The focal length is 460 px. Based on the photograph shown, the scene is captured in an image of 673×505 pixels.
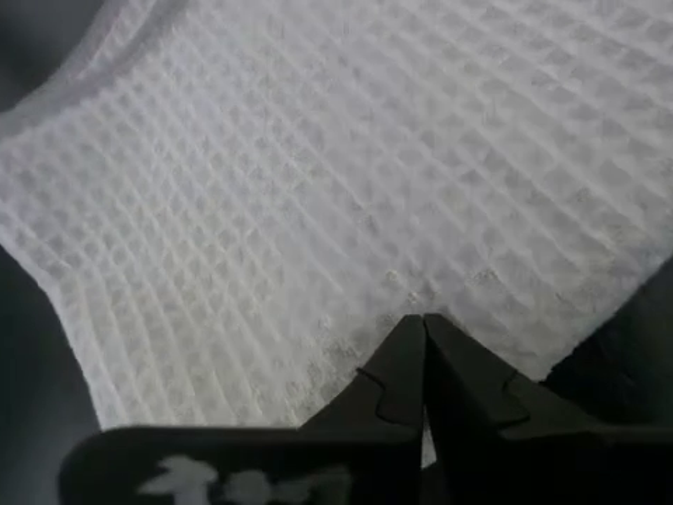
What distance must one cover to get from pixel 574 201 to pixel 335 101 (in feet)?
0.24

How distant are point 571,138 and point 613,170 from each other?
0.041 ft

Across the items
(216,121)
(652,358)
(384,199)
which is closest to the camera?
(652,358)

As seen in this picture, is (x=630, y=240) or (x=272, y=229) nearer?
(x=630, y=240)

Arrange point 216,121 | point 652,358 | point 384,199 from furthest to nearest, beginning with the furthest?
point 216,121 > point 384,199 > point 652,358

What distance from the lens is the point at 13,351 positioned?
19.4 cm

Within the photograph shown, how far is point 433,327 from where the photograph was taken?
0.307 ft

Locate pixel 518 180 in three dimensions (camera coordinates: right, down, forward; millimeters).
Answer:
(45, -18, 108)

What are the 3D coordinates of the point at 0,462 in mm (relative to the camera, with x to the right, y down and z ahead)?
(-129, 81, 186)

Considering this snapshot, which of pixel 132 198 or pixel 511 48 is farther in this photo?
pixel 132 198

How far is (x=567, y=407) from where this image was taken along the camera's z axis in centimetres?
6.0

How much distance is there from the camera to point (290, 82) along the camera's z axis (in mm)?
147

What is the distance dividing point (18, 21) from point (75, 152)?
101 millimetres

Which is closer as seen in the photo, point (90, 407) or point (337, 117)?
point (337, 117)

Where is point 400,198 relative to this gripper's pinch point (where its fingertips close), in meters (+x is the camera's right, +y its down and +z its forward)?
(-0.003, -0.034, 0.014)

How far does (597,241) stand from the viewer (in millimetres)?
99

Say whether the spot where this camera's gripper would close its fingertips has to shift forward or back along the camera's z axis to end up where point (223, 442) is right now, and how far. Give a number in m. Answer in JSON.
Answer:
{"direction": "back", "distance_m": 0.073}

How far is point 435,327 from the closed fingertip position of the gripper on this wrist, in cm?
1.5

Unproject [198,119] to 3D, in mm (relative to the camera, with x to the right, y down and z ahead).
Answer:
(-47, -46, 161)

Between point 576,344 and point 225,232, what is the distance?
10.5cm

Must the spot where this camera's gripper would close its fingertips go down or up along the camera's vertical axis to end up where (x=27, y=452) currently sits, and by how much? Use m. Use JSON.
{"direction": "down", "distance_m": 0.056}

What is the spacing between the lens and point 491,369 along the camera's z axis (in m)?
0.07

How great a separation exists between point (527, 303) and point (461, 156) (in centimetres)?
4.1

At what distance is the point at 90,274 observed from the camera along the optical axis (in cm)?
16.2

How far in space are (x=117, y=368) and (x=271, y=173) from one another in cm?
7.9

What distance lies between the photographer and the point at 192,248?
0.15 meters

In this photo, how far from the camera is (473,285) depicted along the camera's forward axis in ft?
0.36
